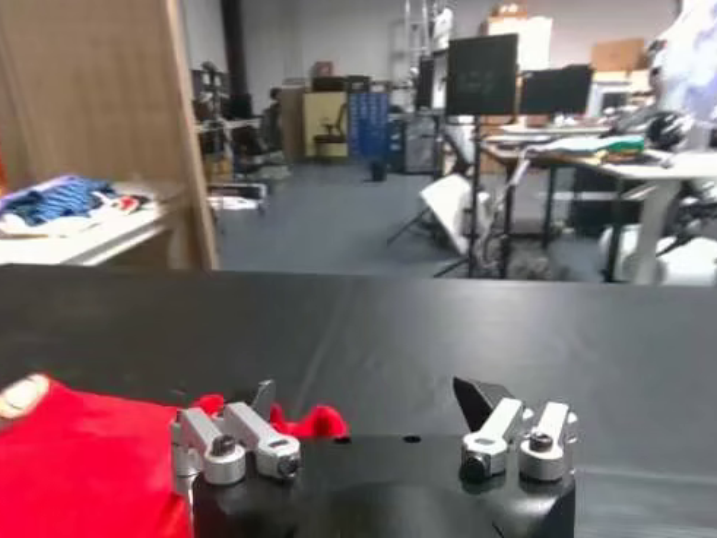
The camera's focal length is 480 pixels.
The nearer to the camera, of the point at (22, 396) and the point at (152, 67), is the point at (22, 396).
The nearer to the camera, of the point at (45, 277) and the point at (256, 136), is the point at (45, 277).
The nearer to the camera, of the point at (704, 60) and the point at (85, 490), is the point at (85, 490).
The estimated distance from the point at (704, 60) to the point at (22, 396) is 5 ft.
Seen from the camera, the point at (516, 139) lies at a depth of 9 ft.
From the point at (152, 67) to the point at (516, 139) it is 6 ft.
